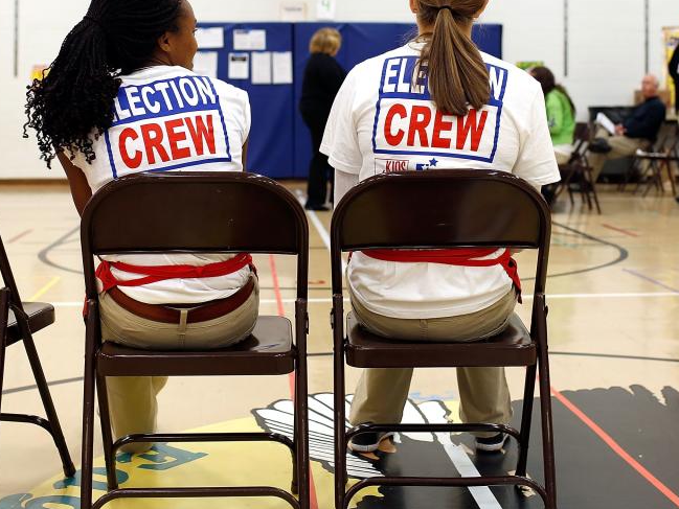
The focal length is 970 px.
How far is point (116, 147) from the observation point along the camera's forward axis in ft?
6.19

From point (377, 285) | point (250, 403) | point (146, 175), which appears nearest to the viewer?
point (146, 175)

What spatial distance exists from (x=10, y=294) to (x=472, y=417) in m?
1.10

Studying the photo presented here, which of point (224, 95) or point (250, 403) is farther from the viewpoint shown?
point (250, 403)

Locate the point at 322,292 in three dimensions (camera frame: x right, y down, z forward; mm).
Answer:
(-78, 174, 4517)

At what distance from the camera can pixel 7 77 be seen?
33.4ft

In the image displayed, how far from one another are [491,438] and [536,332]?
0.56 m

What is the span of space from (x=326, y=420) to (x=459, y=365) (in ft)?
2.71

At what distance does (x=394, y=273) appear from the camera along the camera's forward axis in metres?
1.93

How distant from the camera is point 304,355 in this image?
1794 millimetres

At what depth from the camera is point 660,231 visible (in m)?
6.79

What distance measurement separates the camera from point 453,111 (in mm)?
1915

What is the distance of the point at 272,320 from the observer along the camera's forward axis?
2.10 meters

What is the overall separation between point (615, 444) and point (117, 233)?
1.37 meters

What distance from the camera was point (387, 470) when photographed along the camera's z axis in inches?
88.5

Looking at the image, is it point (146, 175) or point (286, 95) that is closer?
point (146, 175)

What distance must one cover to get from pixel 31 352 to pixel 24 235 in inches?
181

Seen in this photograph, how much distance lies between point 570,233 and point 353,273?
494cm

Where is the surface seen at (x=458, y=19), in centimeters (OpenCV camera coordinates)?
(25, -49, 202)

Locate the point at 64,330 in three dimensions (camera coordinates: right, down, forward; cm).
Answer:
(-103, 29, 360)

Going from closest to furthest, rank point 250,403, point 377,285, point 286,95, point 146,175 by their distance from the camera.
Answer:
point 146,175, point 377,285, point 250,403, point 286,95

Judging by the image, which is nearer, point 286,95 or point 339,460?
point 339,460

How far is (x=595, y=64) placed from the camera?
35.3ft
